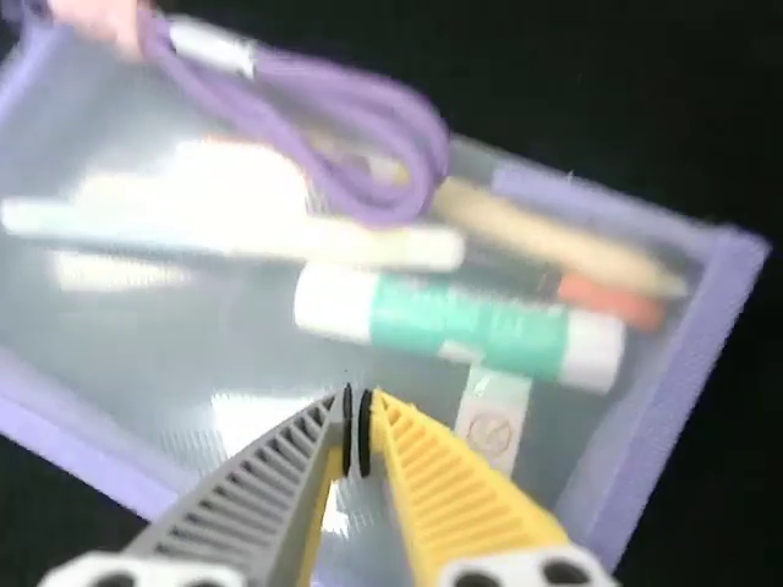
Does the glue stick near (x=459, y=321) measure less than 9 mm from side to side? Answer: No
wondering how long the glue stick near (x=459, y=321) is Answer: 99 mm
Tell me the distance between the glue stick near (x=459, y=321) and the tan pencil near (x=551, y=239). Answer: 37 mm
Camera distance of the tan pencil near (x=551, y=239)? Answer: 166 mm
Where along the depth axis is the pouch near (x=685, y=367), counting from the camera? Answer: 148 mm
